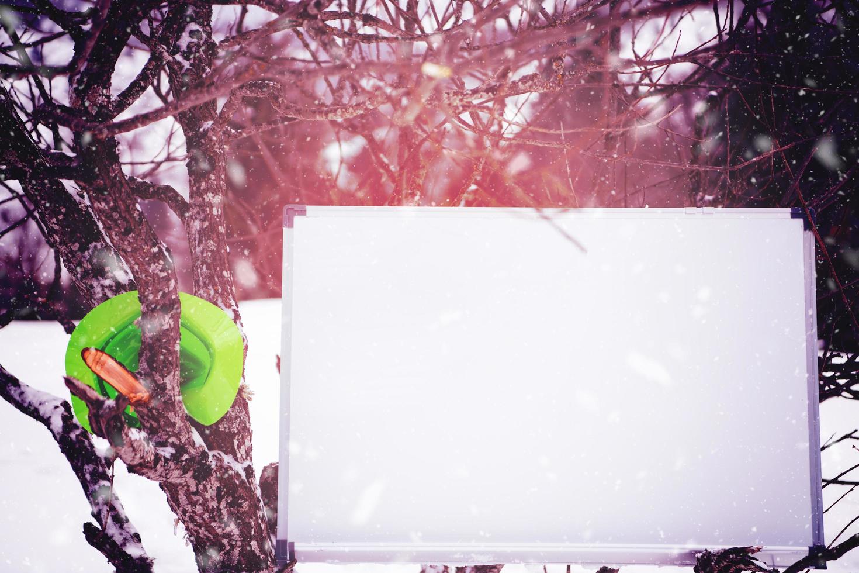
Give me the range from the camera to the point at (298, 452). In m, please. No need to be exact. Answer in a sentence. The camera sees the point at (298, 452) at a depth of 0.95 meters.
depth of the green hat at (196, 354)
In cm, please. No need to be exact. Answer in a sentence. The green hat at (196, 354) appears at a camera distance of 92 centimeters.
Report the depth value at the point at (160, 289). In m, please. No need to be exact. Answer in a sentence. From where the picture was taken, the point at (160, 289) is about 0.83 meters away.
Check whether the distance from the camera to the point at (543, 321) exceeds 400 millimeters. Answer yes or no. yes
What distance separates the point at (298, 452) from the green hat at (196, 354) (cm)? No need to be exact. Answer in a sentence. The Euclidean distance from the point at (298, 452) to the green hat at (196, 354) measures 25 centimeters.
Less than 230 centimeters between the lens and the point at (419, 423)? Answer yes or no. yes
